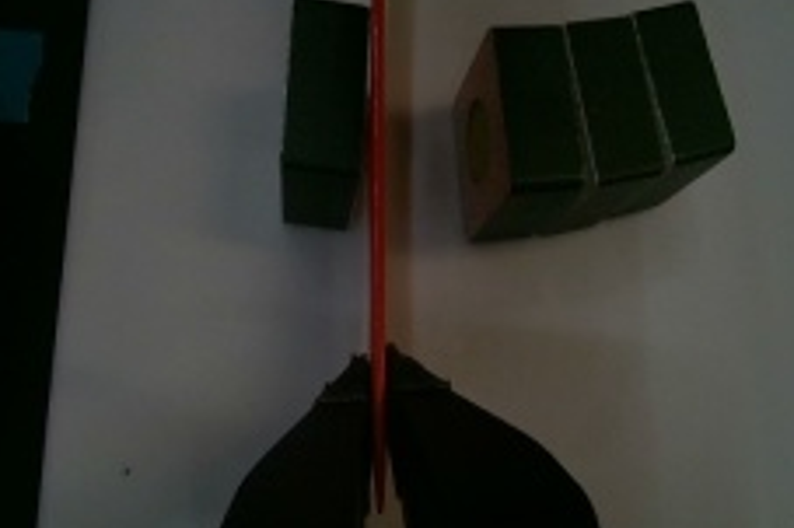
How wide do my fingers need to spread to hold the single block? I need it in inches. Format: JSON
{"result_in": 0.7}
